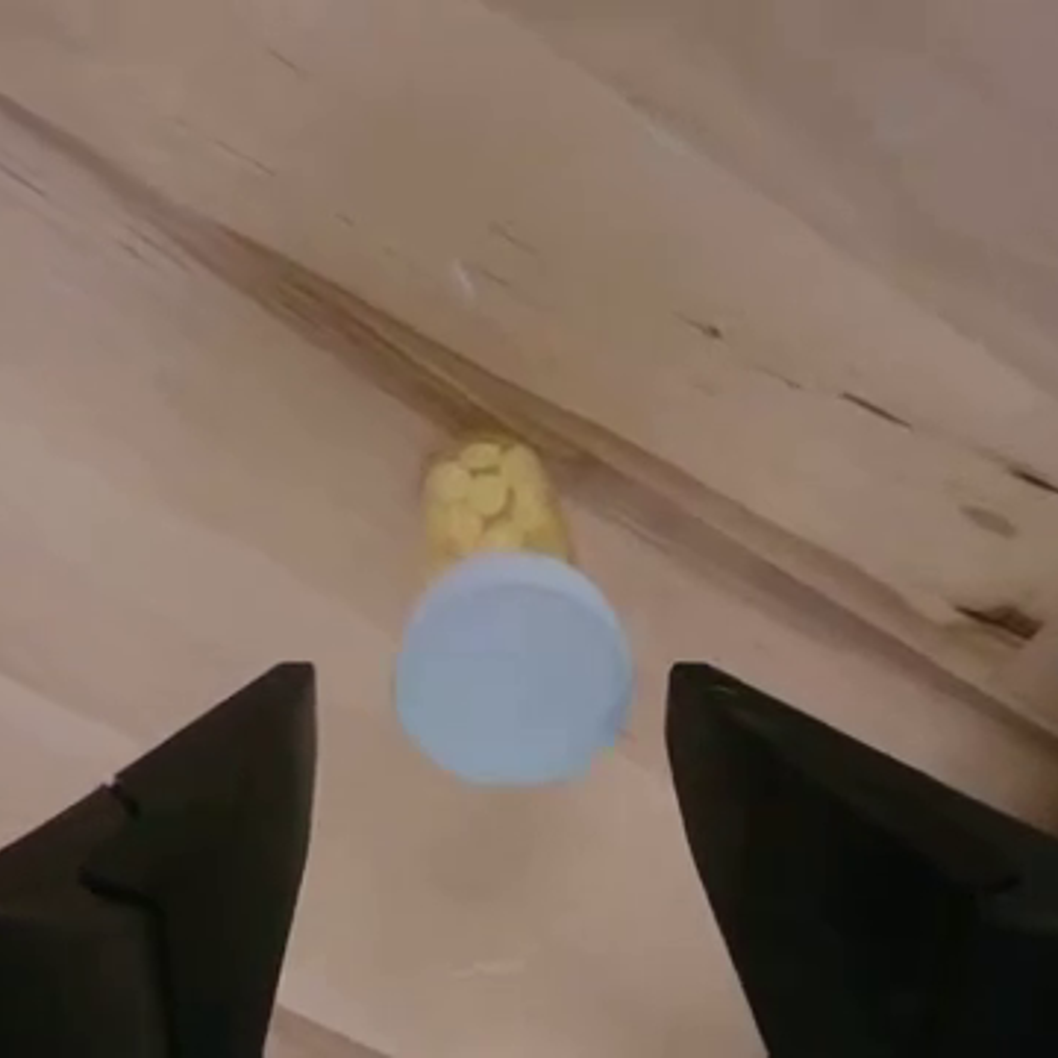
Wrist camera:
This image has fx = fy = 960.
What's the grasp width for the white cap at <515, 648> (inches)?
1.0 inches
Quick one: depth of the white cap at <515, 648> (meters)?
0.100 meters
